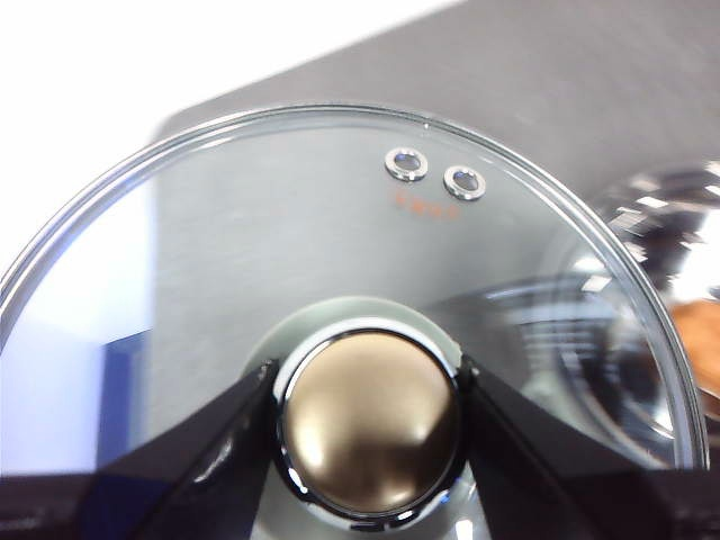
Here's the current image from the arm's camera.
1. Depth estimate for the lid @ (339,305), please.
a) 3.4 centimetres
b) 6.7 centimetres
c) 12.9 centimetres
c
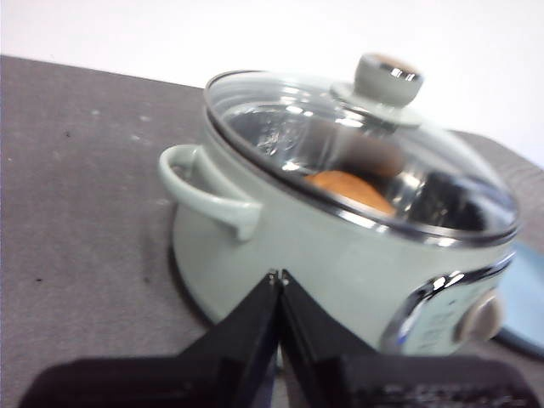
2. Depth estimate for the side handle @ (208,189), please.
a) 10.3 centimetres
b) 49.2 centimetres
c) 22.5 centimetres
c
